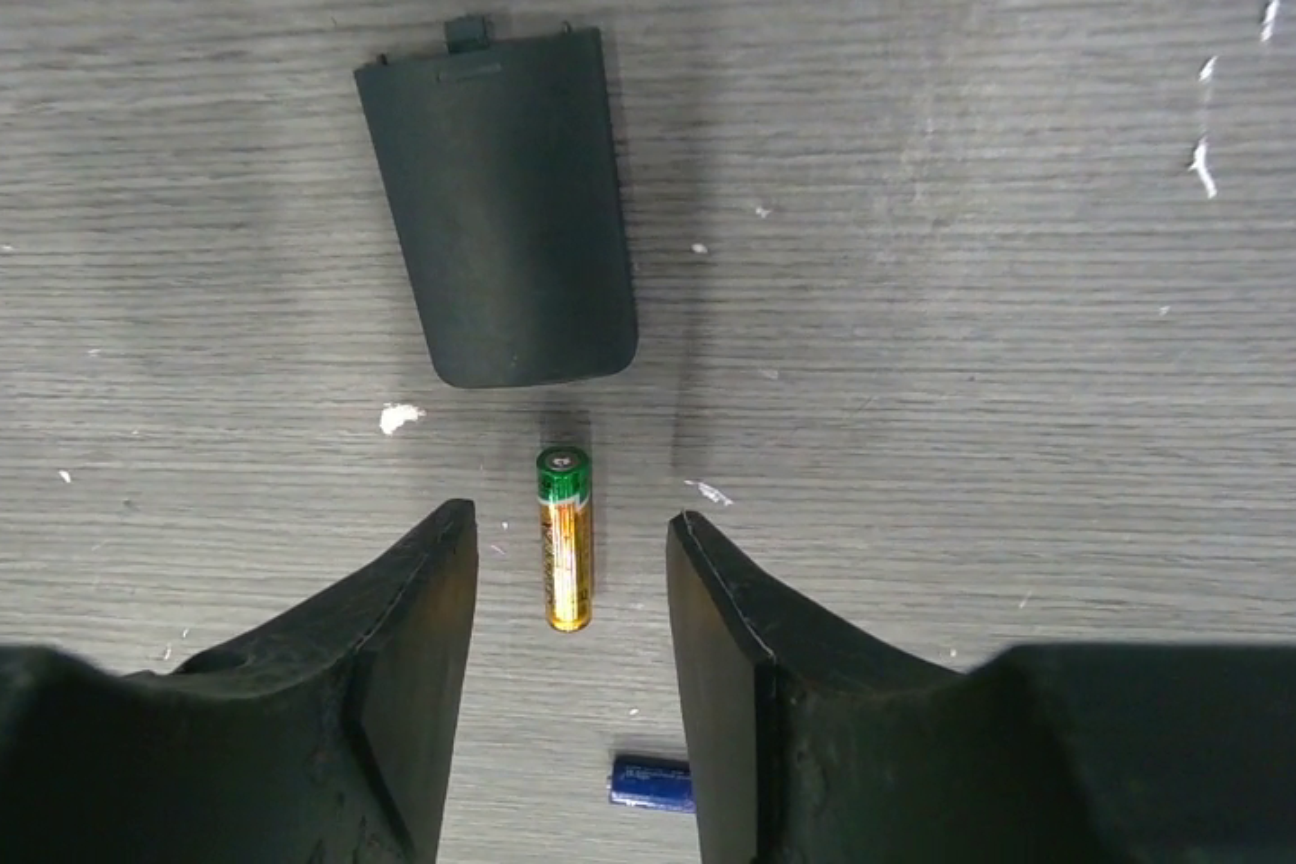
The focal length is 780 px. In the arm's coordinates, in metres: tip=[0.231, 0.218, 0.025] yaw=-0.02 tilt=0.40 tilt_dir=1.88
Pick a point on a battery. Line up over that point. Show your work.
Battery: pixel (562, 459)
Spot straight below the gripper: (573, 509)
Offset right in the image ≈ -0.003 m
Offset up in the image ≈ 0.008 m
Image right, in the arm's axes = (cos(yaw), sin(yaw)) = (cos(-0.02), sin(-0.02)) = (1.000, -0.020)
Image up, in the arm's axes = (-sin(yaw), cos(yaw)) = (0.020, 1.000)
Move = offset right · image right + offset up · image up = -0.003 · (1.000, -0.020) + 0.008 · (0.020, 1.000) = (-0.003, 0.008) m
Goal = tip + move = (0.231, 0.218) + (-0.003, 0.008) = (0.228, 0.226) m
Length of the move = √((-0.003)² + 0.008²) = 0.009 m
Already lined up (within 0.02 m)? 0.009 < 0.02, so yes
